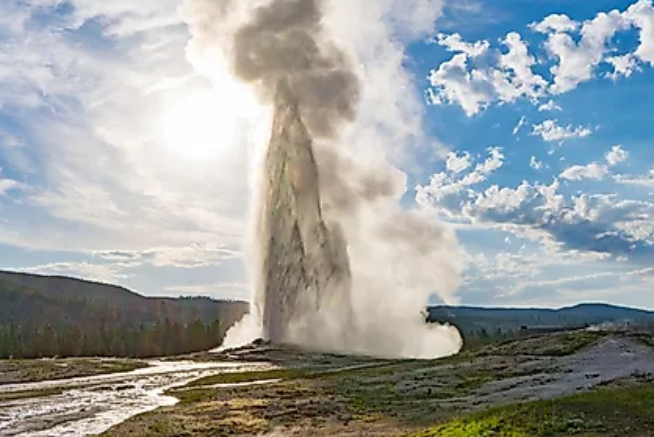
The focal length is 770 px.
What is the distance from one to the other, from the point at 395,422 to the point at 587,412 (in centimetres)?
916

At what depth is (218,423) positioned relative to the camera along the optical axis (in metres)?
37.3

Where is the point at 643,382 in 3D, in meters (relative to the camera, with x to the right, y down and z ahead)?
(16.64, 8.69, 40.84)

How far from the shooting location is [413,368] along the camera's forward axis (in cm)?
6060

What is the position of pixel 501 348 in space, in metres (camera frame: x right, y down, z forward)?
(16.09, 12.08, 71.40)

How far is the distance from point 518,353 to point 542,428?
41.4m

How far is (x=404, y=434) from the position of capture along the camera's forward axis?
29490mm

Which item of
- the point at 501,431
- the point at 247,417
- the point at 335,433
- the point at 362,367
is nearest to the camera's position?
the point at 501,431

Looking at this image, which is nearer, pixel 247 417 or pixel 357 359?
pixel 247 417

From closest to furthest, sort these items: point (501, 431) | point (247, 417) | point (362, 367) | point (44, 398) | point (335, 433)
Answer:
point (501, 431) < point (335, 433) < point (247, 417) < point (44, 398) < point (362, 367)

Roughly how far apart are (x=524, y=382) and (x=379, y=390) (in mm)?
8752

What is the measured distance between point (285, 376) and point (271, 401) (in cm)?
1767

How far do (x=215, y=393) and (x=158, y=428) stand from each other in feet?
46.6

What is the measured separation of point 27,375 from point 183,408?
2966 centimetres

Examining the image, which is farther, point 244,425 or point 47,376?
point 47,376

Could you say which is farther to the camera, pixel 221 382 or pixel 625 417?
pixel 221 382

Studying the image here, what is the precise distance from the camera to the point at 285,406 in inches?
1666

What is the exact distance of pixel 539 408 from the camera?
97.1ft

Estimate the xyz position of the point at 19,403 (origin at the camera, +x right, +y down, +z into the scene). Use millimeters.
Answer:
(-19931, 11997, 48746)

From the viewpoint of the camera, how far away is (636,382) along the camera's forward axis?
1626 inches

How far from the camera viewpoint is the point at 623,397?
102 ft

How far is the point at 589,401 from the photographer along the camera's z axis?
3014cm

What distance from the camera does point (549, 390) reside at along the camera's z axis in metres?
41.0
